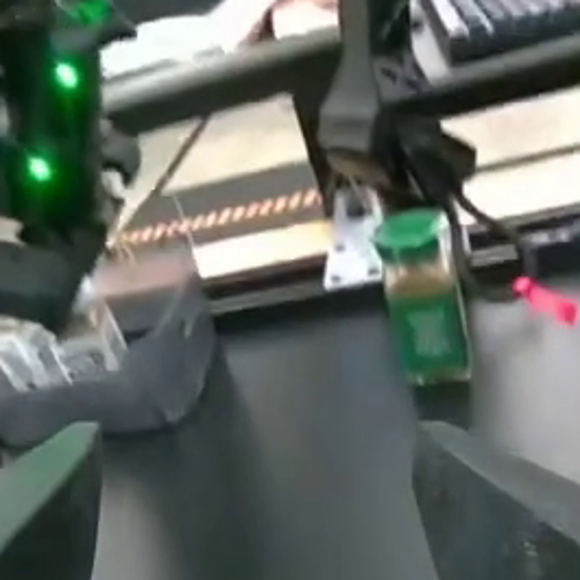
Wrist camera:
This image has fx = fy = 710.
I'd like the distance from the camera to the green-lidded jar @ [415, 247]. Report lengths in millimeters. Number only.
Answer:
413
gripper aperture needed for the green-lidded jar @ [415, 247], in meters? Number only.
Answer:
0.041
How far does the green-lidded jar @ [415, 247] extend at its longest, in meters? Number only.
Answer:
0.111
